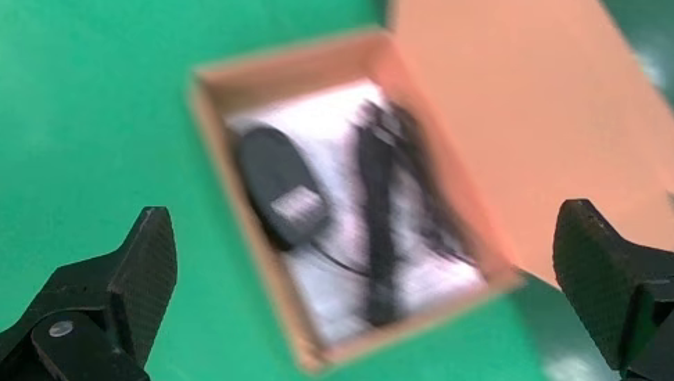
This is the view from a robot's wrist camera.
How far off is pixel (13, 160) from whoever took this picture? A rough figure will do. 18 inches.
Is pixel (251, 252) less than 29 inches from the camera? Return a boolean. True
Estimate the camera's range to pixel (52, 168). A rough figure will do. 18 inches.
